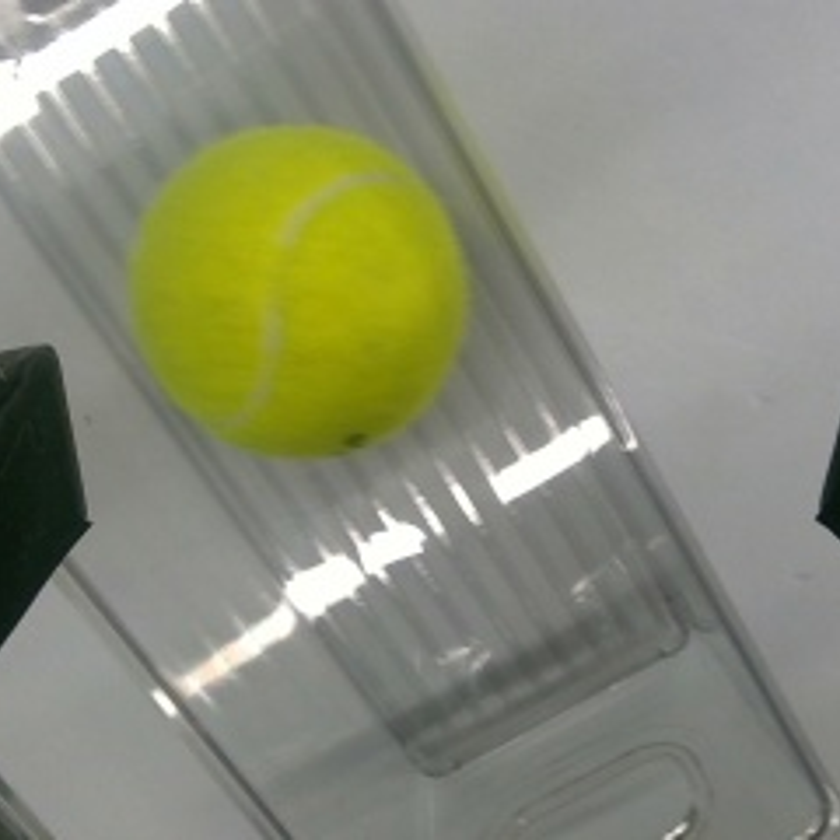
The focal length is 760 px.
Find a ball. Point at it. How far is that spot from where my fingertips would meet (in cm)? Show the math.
Where the fingertips would meet: at (453, 387), depth ≈ 10.8 cm
Ball: at (299, 292), depth ≈ 14.0 cm
Ahead = object depth - fingertip depth = 14.0 - 10.8 = 3.2 cm
Right of the fingertips ≈ -2.7 cm
Down from the fingertips ≈ -1.9 cm
Straight-line distance = √(ahead² + right² + down²) = √(3.2² + (-2.7)² + (-1.9)²) = 4.6 cm
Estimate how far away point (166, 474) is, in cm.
20.5
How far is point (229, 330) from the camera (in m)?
0.144
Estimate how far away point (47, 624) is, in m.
0.215
